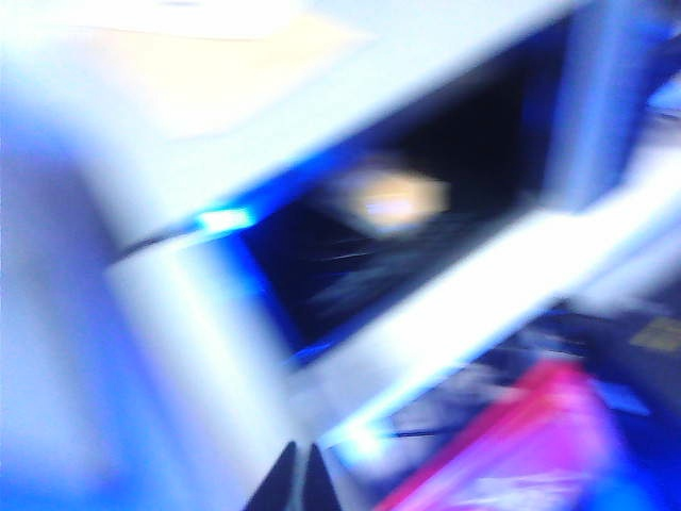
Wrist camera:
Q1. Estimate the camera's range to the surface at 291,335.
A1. 472 mm.

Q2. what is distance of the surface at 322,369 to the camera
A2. 513 mm.

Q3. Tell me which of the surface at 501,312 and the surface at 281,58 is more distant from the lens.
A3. The surface at 501,312.

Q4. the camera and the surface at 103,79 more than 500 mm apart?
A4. No.

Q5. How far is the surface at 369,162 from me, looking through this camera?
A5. 529 mm.

